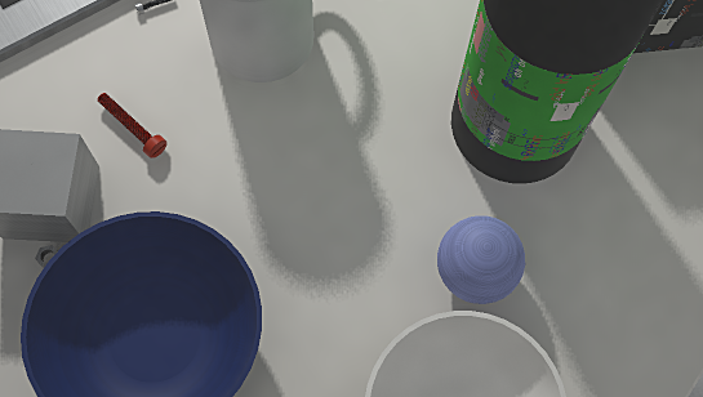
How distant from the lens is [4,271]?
1.984 ft

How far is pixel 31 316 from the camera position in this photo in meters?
0.555

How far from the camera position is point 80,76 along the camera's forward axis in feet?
2.137

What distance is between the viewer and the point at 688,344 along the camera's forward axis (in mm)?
593

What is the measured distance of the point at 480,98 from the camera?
55.5 centimetres

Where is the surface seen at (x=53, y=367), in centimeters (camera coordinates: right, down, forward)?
(-16.9, 9.6, 56.0)

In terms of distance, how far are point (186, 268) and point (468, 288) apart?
17.2 cm

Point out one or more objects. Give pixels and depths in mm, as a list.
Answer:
- bowl (141, 328): 589 mm
- block (36, 184): 569 mm

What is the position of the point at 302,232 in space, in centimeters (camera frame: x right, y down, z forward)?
(-3.1, 2.2, 61.6)

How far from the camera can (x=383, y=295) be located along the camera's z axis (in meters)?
0.602

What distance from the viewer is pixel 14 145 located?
0.578 meters

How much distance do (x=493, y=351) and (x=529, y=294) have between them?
0.049 metres

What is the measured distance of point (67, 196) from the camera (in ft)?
1.860
